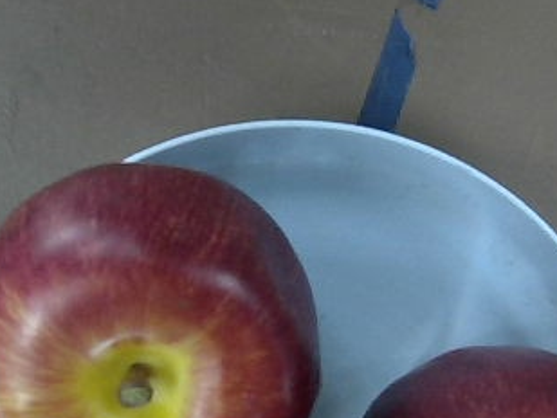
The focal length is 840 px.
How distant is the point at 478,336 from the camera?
0.742 feet

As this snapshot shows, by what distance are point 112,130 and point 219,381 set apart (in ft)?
0.293

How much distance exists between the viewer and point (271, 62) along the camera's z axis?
223 mm

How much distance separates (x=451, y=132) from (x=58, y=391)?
123 millimetres

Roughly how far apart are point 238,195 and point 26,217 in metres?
0.045

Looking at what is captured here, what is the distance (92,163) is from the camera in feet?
0.742

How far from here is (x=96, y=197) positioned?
16.8 cm

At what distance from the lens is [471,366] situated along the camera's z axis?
19.1 cm

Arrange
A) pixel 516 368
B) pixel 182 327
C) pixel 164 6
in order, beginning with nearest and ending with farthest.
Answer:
pixel 182 327, pixel 516 368, pixel 164 6

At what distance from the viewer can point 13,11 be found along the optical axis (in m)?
0.221

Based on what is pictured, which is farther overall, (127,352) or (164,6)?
(164,6)

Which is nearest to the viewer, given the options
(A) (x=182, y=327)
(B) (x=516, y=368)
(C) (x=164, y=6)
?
(A) (x=182, y=327)

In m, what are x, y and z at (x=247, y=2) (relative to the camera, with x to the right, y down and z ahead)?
(-0.008, -0.052, 0.221)

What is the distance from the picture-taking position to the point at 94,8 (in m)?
0.221

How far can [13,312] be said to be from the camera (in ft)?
0.528

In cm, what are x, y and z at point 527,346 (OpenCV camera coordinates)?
(6.7, 3.7, 22.5)

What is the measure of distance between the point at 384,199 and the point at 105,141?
75 millimetres

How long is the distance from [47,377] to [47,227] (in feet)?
0.096

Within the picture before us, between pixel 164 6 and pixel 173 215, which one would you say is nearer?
pixel 173 215

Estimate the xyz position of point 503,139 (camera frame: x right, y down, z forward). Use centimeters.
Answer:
(5.9, -1.8, 22.5)

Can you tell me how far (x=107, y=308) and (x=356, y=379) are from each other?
0.307ft

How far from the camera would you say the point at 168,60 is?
22.3 cm

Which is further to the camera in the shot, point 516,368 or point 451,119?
point 451,119
